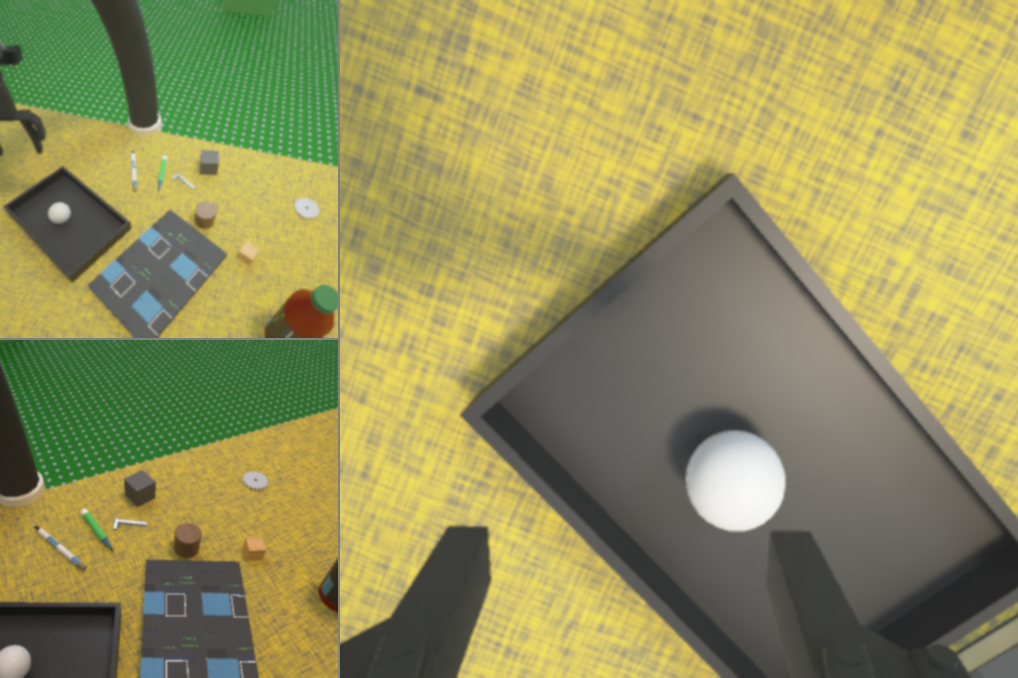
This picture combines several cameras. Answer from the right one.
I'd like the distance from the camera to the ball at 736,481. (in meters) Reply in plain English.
The z-distance from the camera to the ball at 736,481 is 0.269m.
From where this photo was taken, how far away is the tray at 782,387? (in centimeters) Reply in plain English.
The tray at 782,387 lies at roughly 30.2cm from the camera.
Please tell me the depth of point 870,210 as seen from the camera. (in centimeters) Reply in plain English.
The distance from the camera to point 870,210 is 28.5cm.
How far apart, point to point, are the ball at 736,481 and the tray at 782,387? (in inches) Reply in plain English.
The estimated distance from the tray at 782,387 to the ball at 736,481 is 2.1in.
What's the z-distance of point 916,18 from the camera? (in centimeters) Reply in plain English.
The distance between the lens and point 916,18 is 26.6cm.
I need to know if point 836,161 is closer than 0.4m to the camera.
Yes.
